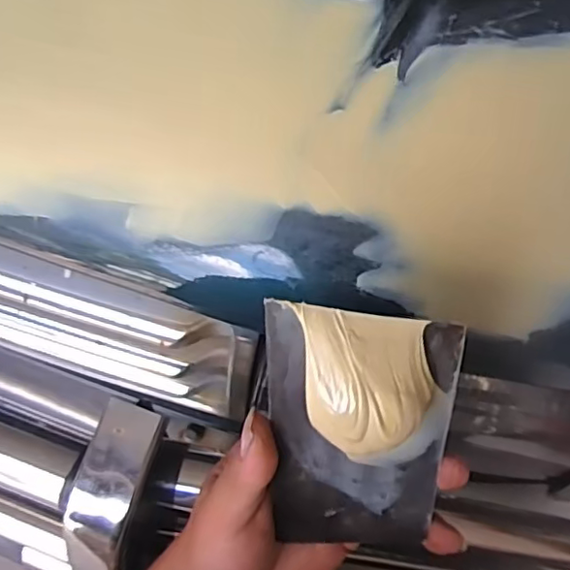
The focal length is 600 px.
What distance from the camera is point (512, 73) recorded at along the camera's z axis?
292mm

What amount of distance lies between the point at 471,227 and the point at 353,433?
0.414 feet

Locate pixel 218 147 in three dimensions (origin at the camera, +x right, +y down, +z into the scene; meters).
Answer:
(-0.033, -0.069, 0.303)

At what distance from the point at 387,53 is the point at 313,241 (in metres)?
0.101

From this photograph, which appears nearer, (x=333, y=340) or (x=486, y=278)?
(x=333, y=340)

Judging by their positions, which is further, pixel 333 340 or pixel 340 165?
pixel 340 165

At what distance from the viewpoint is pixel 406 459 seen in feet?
0.836

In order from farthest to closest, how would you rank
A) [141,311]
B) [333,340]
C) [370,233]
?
[141,311], [370,233], [333,340]

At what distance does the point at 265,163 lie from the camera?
29.9 cm

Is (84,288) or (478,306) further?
(84,288)

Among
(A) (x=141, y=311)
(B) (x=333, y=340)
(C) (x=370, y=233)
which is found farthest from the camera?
(A) (x=141, y=311)

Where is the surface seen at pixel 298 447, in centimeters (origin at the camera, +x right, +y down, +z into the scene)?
(0.6, 6.9, 25.3)

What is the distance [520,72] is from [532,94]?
1.3 cm

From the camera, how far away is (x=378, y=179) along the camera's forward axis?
29.2cm

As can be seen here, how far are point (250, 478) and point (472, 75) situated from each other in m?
0.216

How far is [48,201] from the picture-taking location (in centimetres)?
31.3

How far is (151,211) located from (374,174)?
113mm

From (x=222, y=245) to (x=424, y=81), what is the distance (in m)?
0.128

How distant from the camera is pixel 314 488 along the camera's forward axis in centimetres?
26.5

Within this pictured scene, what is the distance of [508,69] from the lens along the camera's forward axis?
293 millimetres

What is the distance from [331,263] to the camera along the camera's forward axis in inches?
11.60

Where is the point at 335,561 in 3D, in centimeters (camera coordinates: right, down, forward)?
(2.6, 14.0, 29.9)

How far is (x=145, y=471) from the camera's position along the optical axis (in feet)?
1.028
